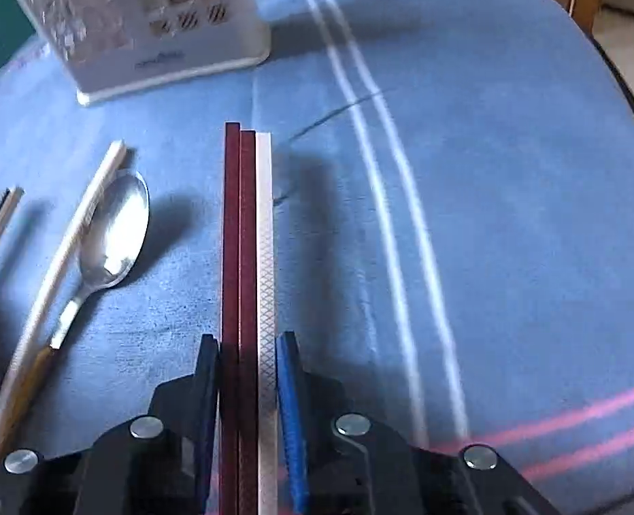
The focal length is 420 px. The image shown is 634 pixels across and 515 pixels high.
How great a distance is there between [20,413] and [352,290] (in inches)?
5.67

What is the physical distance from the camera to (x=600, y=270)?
14.4 cm

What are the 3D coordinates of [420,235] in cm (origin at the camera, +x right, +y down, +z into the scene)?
(4.1, -0.8, 16.2)

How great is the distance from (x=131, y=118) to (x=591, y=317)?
25.7 cm

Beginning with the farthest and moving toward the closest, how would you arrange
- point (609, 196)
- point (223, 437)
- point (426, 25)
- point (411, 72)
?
point (426, 25)
point (411, 72)
point (609, 196)
point (223, 437)

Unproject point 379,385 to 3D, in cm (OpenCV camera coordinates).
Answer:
(2.2, 4.2, 13.4)

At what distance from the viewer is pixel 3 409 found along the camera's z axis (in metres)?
0.126

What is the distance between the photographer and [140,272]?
0.167 meters

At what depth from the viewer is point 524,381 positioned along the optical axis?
128mm

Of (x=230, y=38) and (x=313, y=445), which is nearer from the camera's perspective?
(x=313, y=445)

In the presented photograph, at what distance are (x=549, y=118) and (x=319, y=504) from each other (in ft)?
0.681

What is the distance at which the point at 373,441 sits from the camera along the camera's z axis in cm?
7.6

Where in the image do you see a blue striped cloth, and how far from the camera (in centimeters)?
(495, 208), 16.4 centimeters

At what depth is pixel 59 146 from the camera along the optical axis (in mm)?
221

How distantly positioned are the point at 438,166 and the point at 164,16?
0.167 m

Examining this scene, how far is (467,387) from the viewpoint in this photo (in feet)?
0.427

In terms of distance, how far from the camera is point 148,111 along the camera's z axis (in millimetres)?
224

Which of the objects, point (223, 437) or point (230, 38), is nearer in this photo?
point (223, 437)
